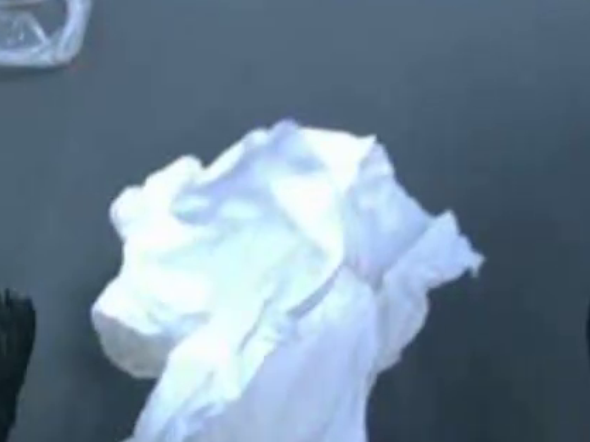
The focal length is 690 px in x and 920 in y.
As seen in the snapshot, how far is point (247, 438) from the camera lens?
104 millimetres

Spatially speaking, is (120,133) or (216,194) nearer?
(216,194)

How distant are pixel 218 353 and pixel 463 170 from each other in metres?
0.10

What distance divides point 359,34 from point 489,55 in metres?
0.04

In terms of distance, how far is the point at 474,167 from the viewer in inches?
7.12

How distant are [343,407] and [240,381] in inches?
0.70

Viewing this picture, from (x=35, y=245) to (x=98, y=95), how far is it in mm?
36

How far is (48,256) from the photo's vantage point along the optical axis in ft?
0.49

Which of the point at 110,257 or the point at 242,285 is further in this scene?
the point at 110,257

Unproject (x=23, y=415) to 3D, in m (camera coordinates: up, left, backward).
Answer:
(-0.029, 0.053, -0.131)

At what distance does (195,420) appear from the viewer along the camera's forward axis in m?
0.10

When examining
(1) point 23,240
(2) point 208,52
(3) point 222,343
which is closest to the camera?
(3) point 222,343

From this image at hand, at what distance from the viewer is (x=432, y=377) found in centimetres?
15.0

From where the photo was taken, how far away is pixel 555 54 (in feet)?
0.68

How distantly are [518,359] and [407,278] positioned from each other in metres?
0.05

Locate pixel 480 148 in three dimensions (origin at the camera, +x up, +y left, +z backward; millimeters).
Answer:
(14, -48, -184)

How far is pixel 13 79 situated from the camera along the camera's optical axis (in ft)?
0.56

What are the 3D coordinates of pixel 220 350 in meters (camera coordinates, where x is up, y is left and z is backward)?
(-0.015, 0.011, -0.104)

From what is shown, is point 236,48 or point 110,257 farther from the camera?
point 236,48

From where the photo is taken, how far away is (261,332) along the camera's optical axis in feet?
0.35

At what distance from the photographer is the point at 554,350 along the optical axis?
159 millimetres

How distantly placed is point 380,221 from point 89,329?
0.207 ft

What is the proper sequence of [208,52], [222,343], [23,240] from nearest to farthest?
[222,343] → [23,240] → [208,52]
